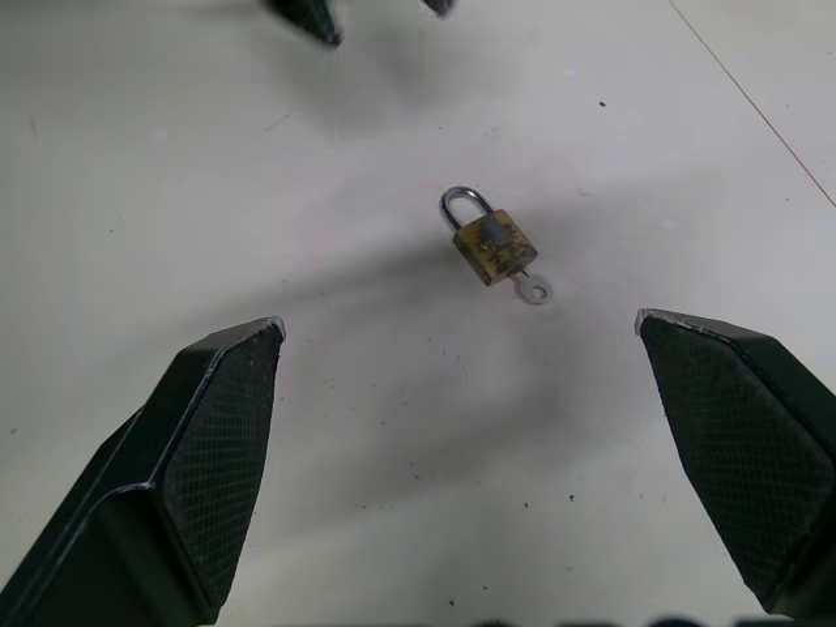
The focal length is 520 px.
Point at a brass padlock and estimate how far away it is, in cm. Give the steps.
Location: (491, 242)
Edge pixels: (449, 189), (540, 303)
Size in the image = √((540 − 449)² + (303 − 189)²) = 146 px
Physical size ≈ 5.9 cm
Depth = focal length × physical size ÷ size in the image = 520 × 5.9 ÷ 146 = 21.0 cm
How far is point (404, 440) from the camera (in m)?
0.162
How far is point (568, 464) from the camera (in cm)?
16.3
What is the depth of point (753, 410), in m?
0.069
